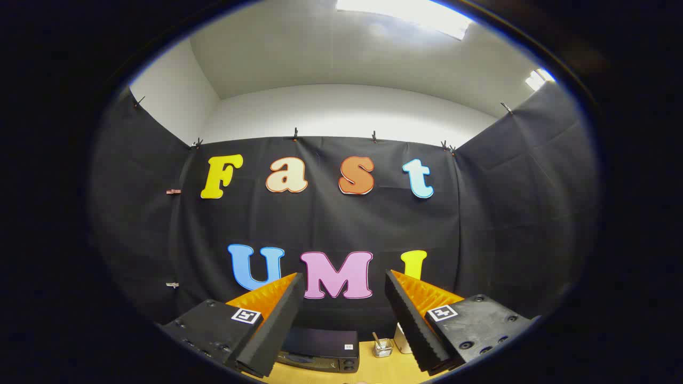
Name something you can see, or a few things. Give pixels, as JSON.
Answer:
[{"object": "small square black-and-white marker tag", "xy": [246, 316]}, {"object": "pale upright container", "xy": [400, 341]}, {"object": "small white sticker", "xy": [349, 347]}, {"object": "toaster oven", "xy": [320, 349]}, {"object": "table", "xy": [383, 368]}]

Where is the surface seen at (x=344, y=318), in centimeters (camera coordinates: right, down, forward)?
(-0.7, 69.7, 62.4)

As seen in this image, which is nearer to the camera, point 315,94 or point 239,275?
point 239,275

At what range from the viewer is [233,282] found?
0.650 metres

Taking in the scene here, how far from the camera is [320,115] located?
1086mm

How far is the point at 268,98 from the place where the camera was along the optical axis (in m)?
1.155

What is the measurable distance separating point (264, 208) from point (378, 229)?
0.568 meters

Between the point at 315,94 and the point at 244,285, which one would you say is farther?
the point at 315,94

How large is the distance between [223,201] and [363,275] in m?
0.854

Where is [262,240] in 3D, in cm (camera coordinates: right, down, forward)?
(-40.9, 26.1, 74.1)

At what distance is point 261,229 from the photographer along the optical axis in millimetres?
757

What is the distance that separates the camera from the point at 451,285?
698mm

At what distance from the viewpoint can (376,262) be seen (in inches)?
29.10

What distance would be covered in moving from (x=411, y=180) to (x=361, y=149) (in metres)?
0.336

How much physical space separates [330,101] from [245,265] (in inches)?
54.26

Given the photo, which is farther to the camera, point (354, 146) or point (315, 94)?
point (315, 94)

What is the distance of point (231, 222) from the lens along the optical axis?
0.750 meters

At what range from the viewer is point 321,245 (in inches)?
29.79
